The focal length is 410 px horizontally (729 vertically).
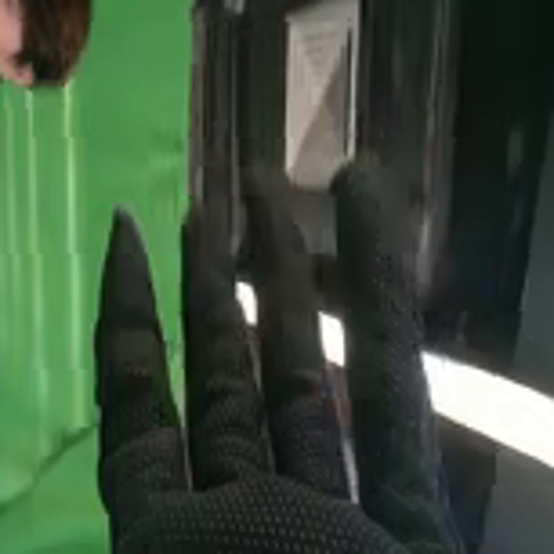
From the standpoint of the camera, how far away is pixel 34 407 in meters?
1.132

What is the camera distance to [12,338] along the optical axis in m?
1.073

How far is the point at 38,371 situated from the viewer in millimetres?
1127

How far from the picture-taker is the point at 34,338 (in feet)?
3.639

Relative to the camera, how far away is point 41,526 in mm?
1195

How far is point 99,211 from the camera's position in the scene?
3.914 feet

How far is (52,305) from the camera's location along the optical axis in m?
1.133

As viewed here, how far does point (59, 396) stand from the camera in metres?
1.175

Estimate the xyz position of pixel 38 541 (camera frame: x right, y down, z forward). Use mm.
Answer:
(-714, 444, 1179)

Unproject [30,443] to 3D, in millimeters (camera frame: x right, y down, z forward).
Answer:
(-707, 269, 1140)

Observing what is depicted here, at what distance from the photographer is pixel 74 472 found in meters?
1.239
